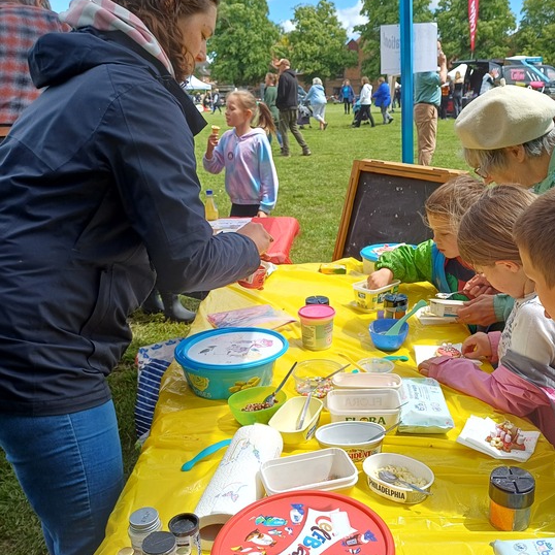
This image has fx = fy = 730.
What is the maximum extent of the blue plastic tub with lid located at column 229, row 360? ~0.21 m
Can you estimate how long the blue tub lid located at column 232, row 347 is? ~0.22 m
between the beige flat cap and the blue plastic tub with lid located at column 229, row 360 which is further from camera the beige flat cap
